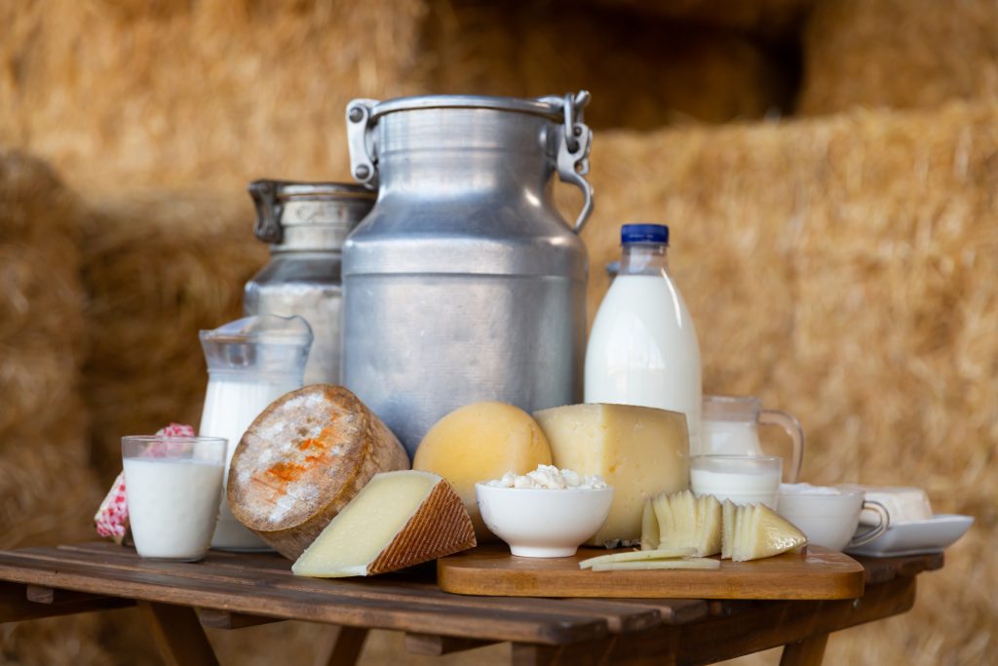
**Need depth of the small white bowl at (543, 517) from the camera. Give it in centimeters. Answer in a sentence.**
From where the picture was taken, the small white bowl at (543, 517) is about 146.8 cm away.

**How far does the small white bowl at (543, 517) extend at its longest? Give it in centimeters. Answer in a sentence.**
The real-world length of the small white bowl at (543, 517) comes to approximately 9.5 cm.

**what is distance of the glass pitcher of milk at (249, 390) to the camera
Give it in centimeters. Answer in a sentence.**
The glass pitcher of milk at (249, 390) is at a depth of 168.5 cm.

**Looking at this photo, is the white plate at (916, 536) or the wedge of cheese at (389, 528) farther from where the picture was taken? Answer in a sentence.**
Between the white plate at (916, 536) and the wedge of cheese at (389, 528), the object deeper in the scene is the white plate.

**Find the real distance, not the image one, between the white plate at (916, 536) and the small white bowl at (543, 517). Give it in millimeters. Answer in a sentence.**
Taking depth into account, the white plate at (916, 536) and the small white bowl at (543, 517) are 432 mm apart.

